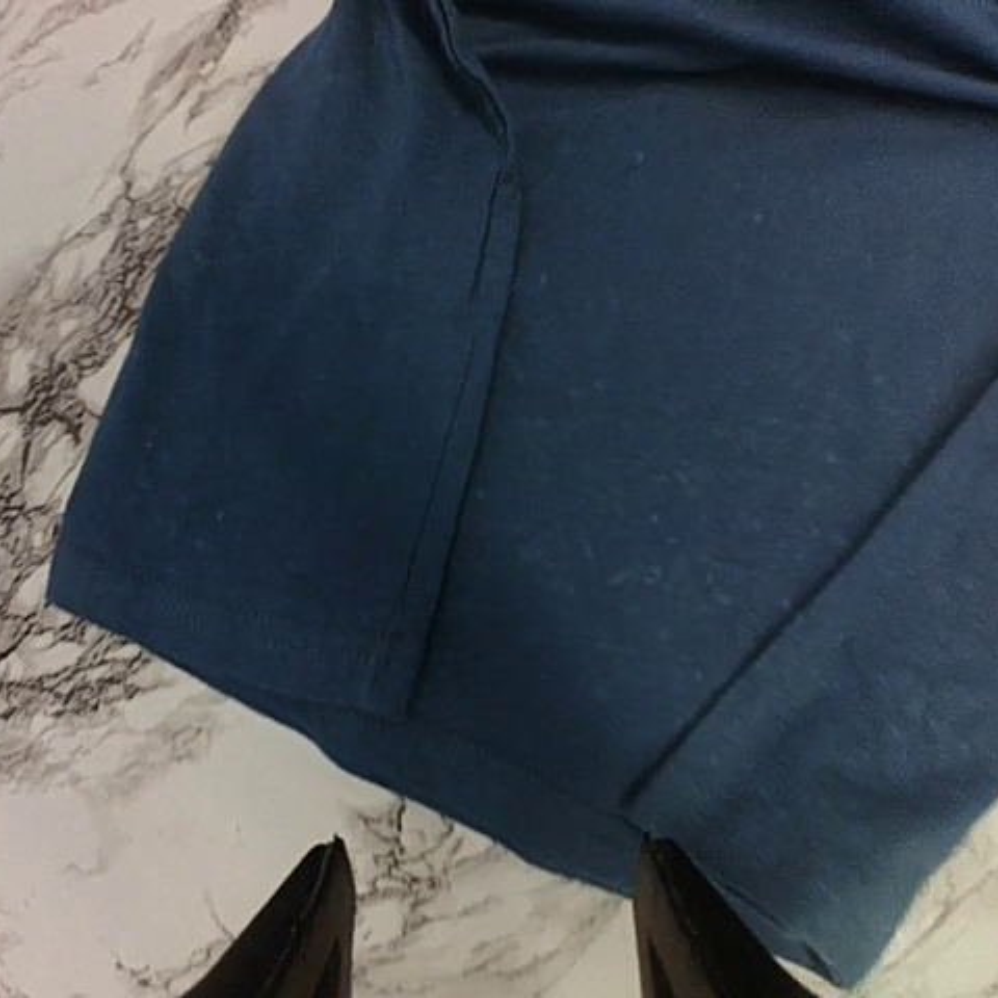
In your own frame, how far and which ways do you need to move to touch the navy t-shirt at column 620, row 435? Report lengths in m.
right 0.032 meters, up 0.033 meters, forward 0.101 meters
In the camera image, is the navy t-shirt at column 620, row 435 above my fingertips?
yes
